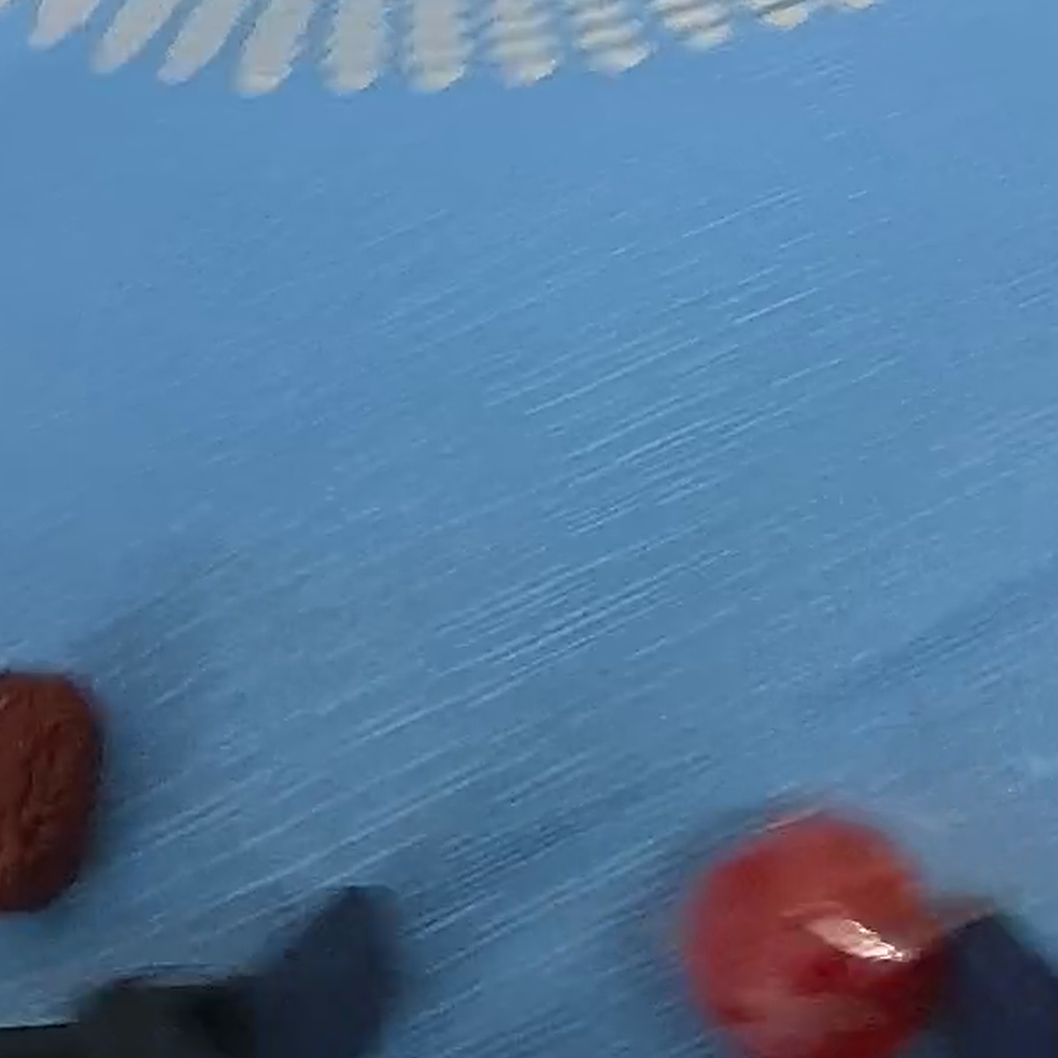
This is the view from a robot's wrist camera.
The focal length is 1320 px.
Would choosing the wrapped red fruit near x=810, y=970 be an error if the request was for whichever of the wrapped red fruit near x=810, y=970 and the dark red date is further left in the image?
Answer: yes
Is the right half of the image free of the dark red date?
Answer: yes
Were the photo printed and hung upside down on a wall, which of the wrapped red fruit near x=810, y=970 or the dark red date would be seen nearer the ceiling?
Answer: the wrapped red fruit
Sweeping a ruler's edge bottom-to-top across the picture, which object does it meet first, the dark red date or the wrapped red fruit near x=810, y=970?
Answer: the wrapped red fruit
